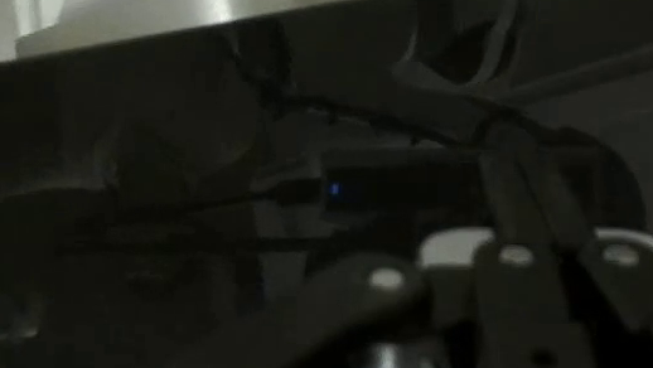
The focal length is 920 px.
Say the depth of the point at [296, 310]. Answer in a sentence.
The point at [296, 310] has a depth from the camera of 11.4 cm.

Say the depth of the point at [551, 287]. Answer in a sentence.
The point at [551, 287] has a depth from the camera of 11.9 cm.

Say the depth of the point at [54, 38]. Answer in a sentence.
The point at [54, 38] has a depth from the camera of 55.9 cm.

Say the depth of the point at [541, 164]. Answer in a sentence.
The point at [541, 164] has a depth from the camera of 16.2 cm.

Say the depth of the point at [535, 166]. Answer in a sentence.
The point at [535, 166] has a depth from the camera of 16.1 cm.

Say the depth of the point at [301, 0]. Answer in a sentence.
The point at [301, 0] has a depth from the camera of 43.9 cm.

